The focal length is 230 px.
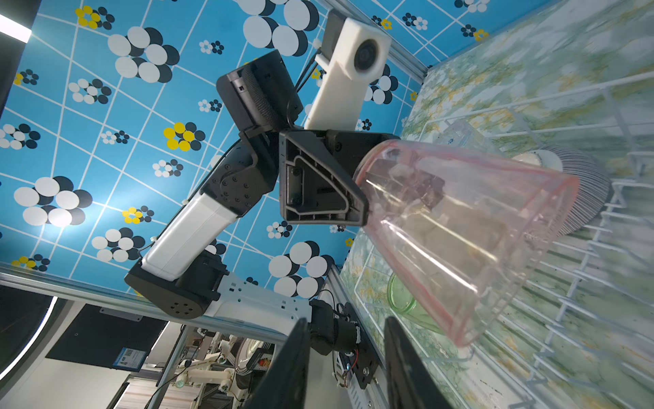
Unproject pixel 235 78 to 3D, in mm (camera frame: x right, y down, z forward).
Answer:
(-104, -105, 213)

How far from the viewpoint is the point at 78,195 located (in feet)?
1.994

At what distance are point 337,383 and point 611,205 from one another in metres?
0.608

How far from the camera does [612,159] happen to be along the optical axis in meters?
0.265

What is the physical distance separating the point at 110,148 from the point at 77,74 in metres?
0.168

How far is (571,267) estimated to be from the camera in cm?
26.2

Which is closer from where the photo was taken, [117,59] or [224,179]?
[224,179]

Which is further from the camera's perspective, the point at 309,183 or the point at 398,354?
the point at 309,183

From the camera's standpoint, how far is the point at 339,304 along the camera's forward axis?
2.130ft

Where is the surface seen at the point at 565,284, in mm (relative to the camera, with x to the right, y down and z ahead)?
(251, 93, 261)

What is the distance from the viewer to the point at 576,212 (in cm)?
24.0

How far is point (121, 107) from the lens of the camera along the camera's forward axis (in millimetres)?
601

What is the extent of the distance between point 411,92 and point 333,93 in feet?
2.482

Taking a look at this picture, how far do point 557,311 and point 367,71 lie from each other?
0.319 metres

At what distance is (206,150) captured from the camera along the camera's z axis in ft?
2.224

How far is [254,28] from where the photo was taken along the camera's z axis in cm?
66.1

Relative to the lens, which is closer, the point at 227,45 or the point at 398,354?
the point at 398,354
